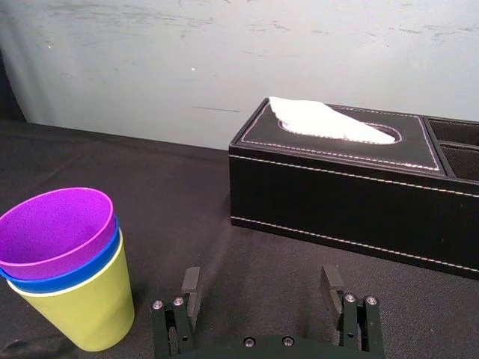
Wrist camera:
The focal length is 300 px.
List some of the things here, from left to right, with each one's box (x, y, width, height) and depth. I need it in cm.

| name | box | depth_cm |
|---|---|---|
| purple plastic cup | [0, 188, 115, 92] | 19.4 |
| blue plastic cup | [0, 217, 120, 76] | 15.5 |
| yellow plastic cup | [7, 231, 128, 121] | 17.8 |
| black leather tissue box | [229, 99, 250, 180] | 22.9 |
| white tissue | [269, 96, 126, 48] | 27.8 |

